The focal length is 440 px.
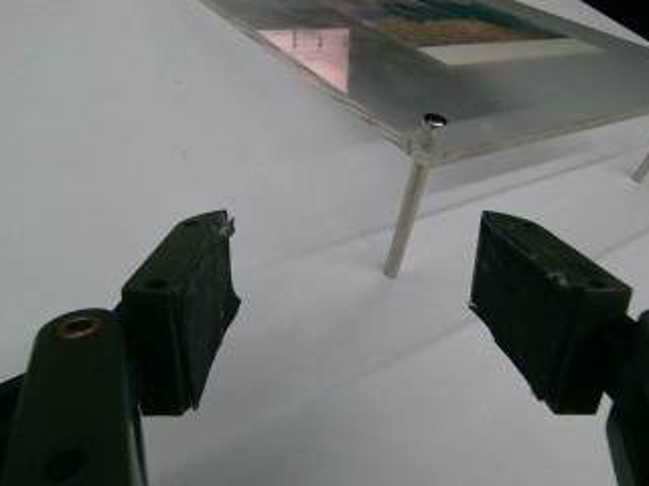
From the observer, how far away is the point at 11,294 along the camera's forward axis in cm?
14.3

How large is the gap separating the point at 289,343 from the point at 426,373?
50 mm

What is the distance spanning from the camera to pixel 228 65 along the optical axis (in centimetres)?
26.1

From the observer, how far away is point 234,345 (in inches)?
5.86

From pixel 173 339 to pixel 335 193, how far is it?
148 millimetres

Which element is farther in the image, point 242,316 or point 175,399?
point 242,316

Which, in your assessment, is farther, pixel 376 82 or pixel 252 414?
pixel 376 82

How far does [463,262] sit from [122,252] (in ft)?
0.466

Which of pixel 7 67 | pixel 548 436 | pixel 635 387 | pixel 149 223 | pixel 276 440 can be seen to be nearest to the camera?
pixel 635 387

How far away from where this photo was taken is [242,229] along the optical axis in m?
0.183

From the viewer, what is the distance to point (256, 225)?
186mm

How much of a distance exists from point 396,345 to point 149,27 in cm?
24.1

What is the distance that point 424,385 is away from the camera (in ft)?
0.503

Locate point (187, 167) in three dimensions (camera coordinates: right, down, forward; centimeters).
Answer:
(-6.2, -3.5, 20.0)

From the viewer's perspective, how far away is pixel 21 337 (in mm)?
135

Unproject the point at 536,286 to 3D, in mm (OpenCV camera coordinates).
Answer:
(39, 8, 81)

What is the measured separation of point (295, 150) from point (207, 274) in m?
0.151

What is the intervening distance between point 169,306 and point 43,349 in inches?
0.73

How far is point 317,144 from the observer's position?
23.2cm

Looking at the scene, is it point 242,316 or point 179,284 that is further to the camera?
point 242,316

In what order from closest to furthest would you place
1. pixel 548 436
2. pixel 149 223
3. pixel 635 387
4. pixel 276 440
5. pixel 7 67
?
1. pixel 635 387
2. pixel 276 440
3. pixel 548 436
4. pixel 149 223
5. pixel 7 67

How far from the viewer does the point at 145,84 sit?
0.758 feet

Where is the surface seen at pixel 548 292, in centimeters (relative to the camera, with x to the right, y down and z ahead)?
(4.0, 0.9, 7.7)
